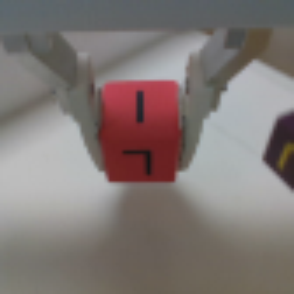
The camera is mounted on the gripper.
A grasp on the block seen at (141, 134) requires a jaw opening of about 4 cm.
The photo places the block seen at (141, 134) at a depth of 17 cm.
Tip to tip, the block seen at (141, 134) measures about 5 cm.
